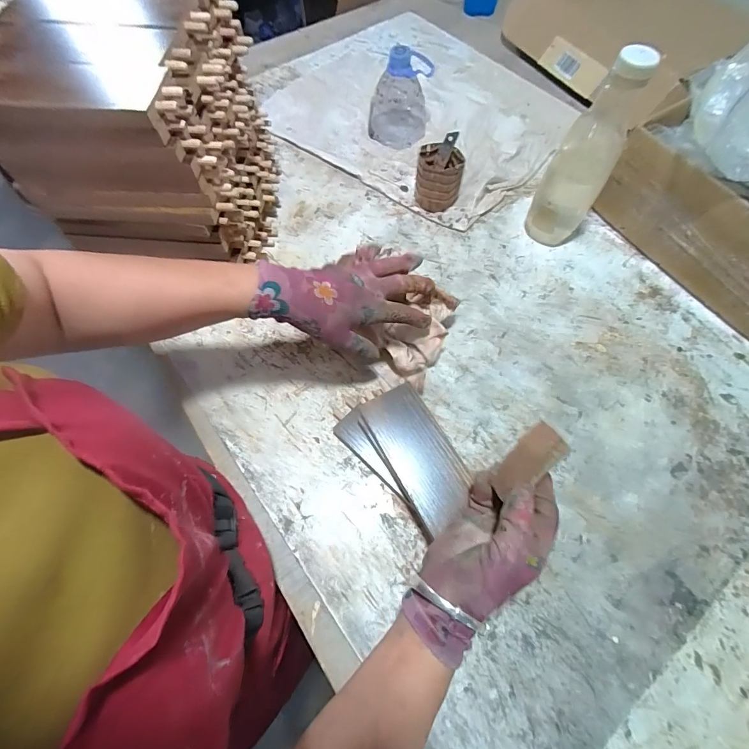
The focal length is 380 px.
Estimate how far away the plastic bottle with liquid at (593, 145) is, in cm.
47.6
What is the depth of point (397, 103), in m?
0.588
